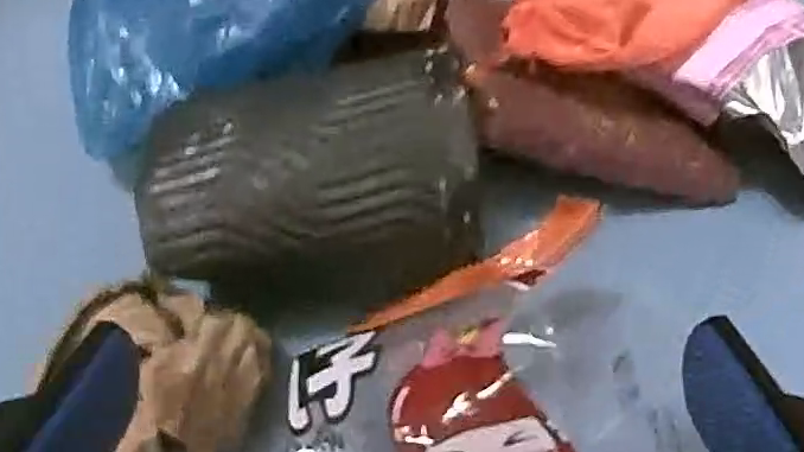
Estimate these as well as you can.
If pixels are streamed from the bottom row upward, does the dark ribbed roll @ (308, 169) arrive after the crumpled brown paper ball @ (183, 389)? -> yes
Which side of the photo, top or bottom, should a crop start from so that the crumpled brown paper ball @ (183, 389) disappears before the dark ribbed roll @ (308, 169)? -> bottom
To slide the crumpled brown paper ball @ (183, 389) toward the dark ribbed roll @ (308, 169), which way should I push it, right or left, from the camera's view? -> right
